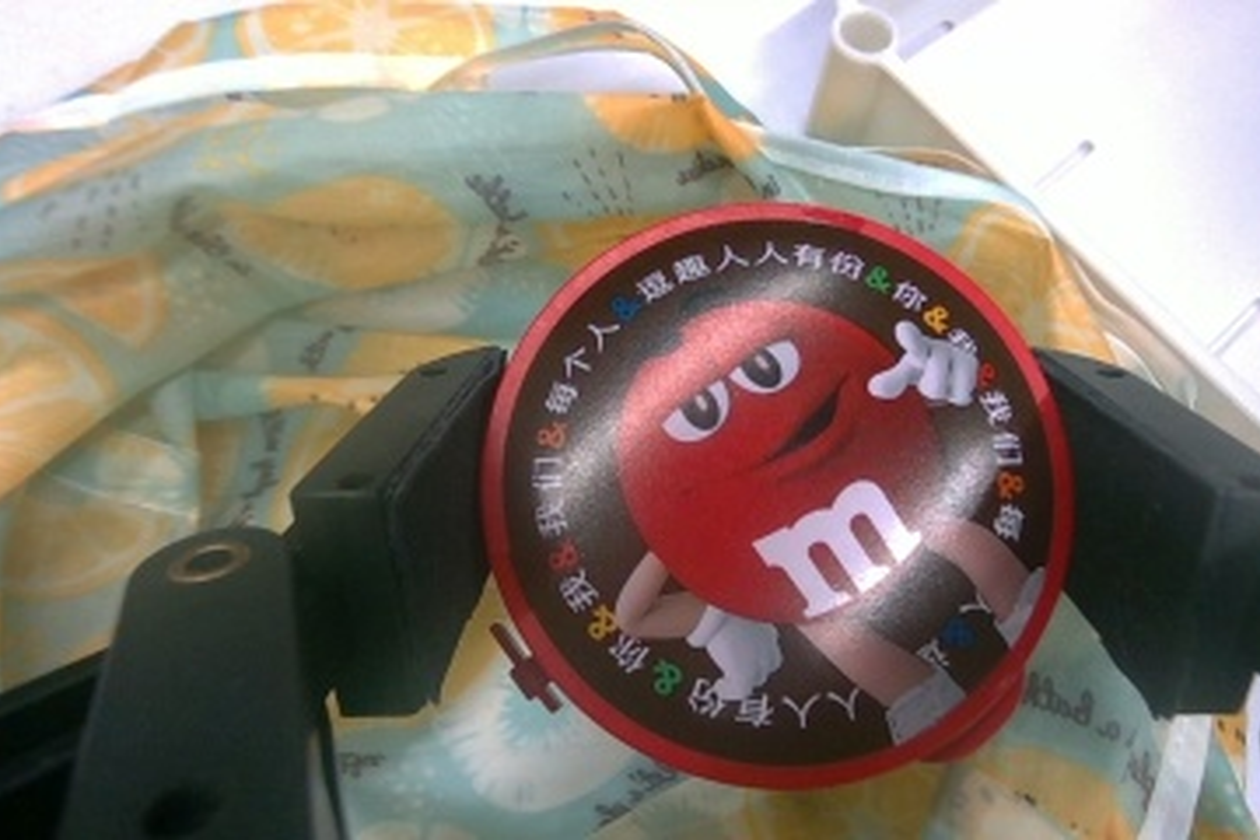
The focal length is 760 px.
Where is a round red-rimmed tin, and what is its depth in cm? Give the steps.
Position in the image: (778, 463)
Edge pixels: (484, 495), (1069, 495)
Size in pixels = 1069 - 484 = 585 px
True size ≈ 6.8 cm
Distance from the camera = focal length × true size / size in pixels = 760 × 6.8 / 585 = 8.8 cm
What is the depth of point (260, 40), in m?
0.161
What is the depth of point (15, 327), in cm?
13.3
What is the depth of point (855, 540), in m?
0.086
